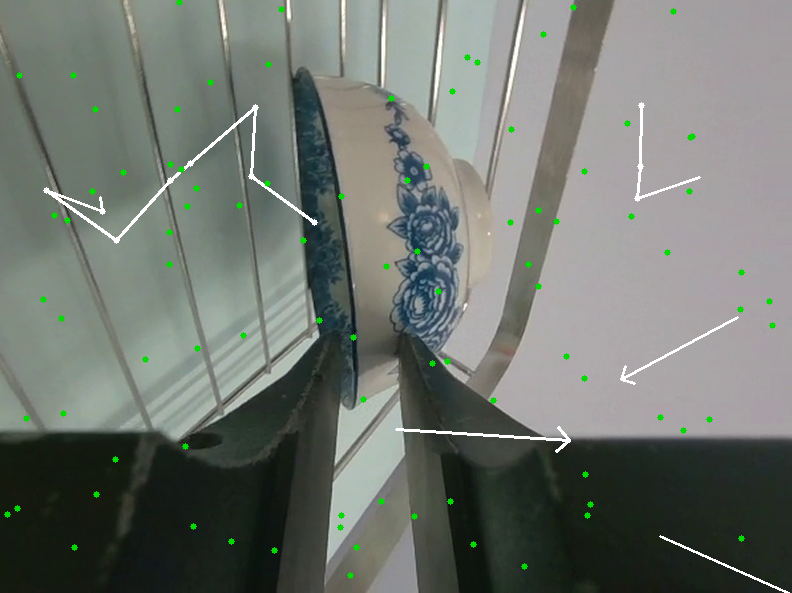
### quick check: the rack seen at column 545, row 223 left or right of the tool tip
right

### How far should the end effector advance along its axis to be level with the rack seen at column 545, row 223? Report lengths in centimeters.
8.8

